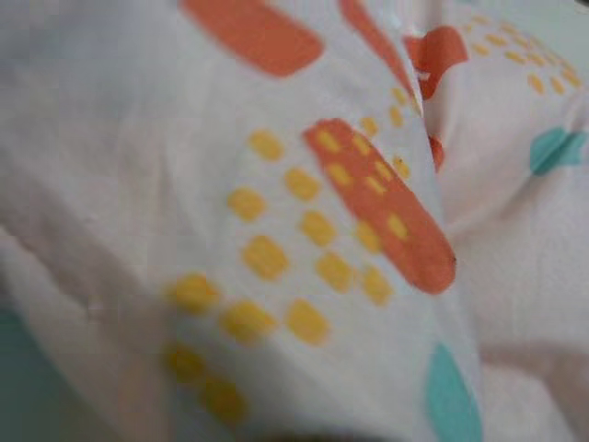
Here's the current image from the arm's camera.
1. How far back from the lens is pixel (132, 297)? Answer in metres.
0.069 metres.
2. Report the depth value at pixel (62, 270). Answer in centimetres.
7.1 centimetres.
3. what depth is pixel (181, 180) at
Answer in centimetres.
7.2 centimetres.
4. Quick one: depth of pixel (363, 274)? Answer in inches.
2.9 inches.
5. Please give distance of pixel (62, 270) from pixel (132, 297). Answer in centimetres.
1.5 centimetres.
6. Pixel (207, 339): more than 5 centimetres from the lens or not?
Yes.
